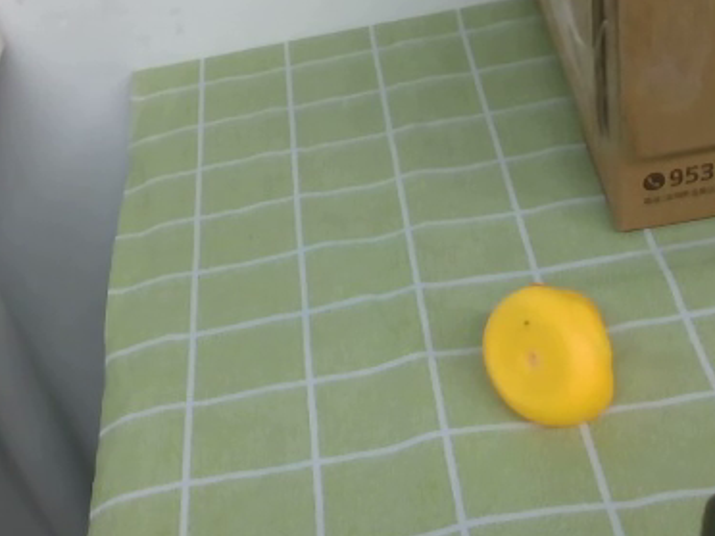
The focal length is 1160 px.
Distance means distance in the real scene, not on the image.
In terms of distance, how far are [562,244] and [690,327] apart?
76 millimetres

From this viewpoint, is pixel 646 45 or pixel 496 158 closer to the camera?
pixel 646 45

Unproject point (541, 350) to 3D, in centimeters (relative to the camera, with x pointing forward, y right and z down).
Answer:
(41.3, 6.5, 2.9)

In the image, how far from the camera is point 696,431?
409mm

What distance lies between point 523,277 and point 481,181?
7.7cm

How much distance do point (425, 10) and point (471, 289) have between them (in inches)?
9.91

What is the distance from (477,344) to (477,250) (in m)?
0.061

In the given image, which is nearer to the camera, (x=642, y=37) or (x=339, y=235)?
(x=642, y=37)

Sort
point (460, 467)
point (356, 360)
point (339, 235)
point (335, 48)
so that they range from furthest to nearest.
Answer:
point (335, 48)
point (339, 235)
point (356, 360)
point (460, 467)

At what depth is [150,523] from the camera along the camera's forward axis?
42.7 cm

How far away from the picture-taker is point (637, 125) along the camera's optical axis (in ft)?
1.506

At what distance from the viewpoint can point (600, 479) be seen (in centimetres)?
40.1

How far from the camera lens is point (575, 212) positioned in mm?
522

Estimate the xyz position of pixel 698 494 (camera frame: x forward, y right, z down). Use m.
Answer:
(0.388, 0.113, 0.075)

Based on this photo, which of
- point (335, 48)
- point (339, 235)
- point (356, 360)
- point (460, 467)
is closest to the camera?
point (460, 467)

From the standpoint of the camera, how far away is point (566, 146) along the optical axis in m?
0.564

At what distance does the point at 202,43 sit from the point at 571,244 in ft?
0.963

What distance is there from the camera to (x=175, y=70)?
69.5 centimetres

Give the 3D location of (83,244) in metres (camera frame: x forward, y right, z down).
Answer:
(0.787, -0.187, -0.016)

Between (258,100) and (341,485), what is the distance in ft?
0.954

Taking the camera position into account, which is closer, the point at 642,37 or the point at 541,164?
the point at 642,37

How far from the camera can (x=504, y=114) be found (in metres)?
0.597

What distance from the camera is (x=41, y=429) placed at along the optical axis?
756 mm
